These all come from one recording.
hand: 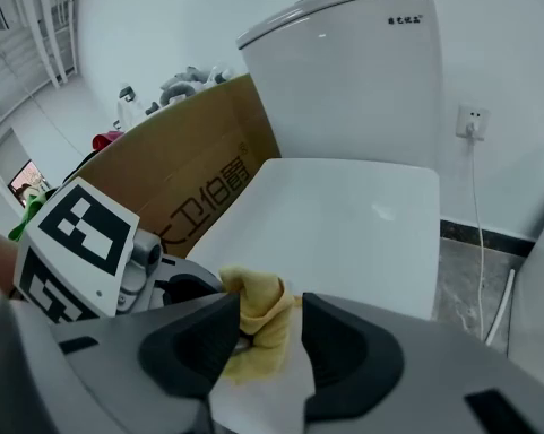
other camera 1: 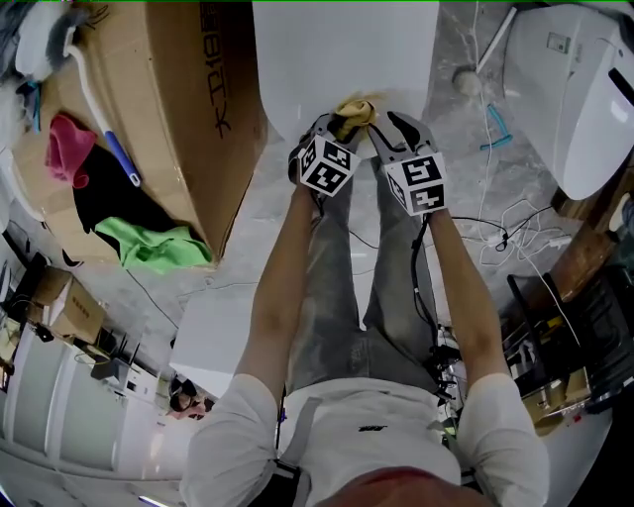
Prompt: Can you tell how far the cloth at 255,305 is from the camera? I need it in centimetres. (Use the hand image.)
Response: About 13 centimetres

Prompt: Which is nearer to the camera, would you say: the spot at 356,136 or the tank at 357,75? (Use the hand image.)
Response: The tank at 357,75

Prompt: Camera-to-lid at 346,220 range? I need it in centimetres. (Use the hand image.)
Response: About 23 centimetres

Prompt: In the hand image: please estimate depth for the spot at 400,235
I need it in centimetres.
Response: About 19 centimetres

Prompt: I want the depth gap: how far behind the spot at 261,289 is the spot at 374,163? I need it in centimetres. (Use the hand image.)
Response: About 14 centimetres

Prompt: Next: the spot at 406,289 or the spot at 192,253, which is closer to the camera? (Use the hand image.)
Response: The spot at 406,289

